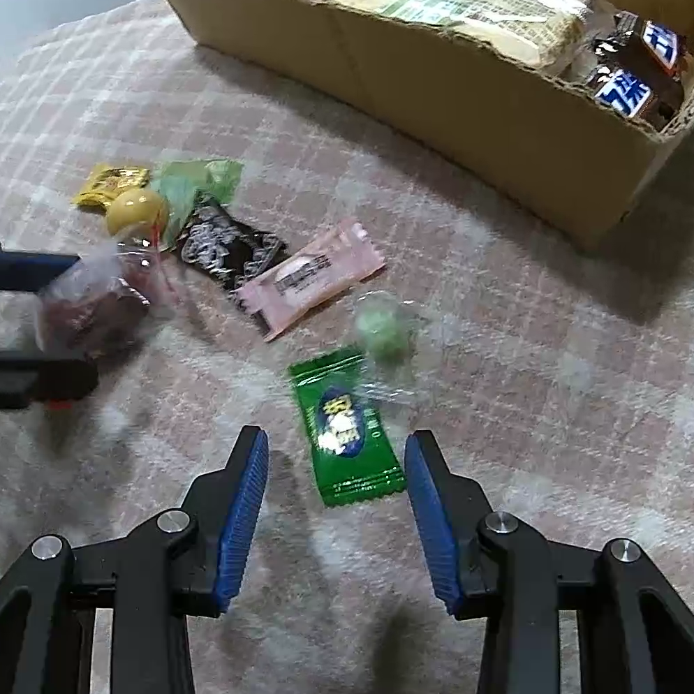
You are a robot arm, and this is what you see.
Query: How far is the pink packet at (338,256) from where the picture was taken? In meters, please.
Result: About 0.145 meters
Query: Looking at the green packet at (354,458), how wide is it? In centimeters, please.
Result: About 2.2 centimeters
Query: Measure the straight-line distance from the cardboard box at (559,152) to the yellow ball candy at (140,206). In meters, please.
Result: About 0.152 meters
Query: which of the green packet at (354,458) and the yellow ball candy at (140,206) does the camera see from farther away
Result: The yellow ball candy
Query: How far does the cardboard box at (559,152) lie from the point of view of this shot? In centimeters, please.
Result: About 9.6 centimeters
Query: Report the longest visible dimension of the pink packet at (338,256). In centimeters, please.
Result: About 4.9 centimeters
